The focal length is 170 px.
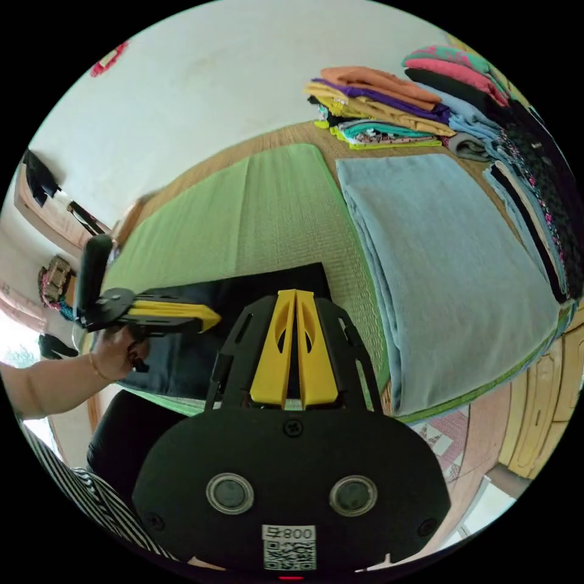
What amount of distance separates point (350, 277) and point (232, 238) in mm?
342

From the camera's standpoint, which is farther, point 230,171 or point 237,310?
point 230,171

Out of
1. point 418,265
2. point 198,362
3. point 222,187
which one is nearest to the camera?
point 418,265

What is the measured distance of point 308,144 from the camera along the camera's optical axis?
0.553 metres

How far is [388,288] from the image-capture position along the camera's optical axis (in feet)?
0.778

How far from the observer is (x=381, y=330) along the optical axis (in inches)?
10.28

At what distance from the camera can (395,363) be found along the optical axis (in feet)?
0.704

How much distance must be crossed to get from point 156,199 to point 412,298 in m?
1.597

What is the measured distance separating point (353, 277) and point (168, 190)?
136.9 cm

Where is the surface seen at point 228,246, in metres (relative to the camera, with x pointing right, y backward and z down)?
(-0.185, -0.443, -0.143)

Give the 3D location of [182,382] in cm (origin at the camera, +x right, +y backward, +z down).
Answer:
(-26.8, -32.7, 20.0)

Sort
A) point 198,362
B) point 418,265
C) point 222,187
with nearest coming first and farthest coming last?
point 418,265 → point 198,362 → point 222,187

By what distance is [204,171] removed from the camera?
2.488 feet

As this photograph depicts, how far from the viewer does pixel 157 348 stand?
1.253 feet

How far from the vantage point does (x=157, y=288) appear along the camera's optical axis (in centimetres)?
48.1

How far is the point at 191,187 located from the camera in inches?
28.48

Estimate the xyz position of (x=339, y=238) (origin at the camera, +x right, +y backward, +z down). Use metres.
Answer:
(0.096, -0.349, -0.128)

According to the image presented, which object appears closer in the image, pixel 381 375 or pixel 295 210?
pixel 381 375

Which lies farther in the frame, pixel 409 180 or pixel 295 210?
pixel 295 210

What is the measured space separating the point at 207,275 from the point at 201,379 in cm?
26.6

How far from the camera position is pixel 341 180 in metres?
0.346

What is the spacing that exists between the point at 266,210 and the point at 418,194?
39.4 cm

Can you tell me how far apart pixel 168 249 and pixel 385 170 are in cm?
76.9
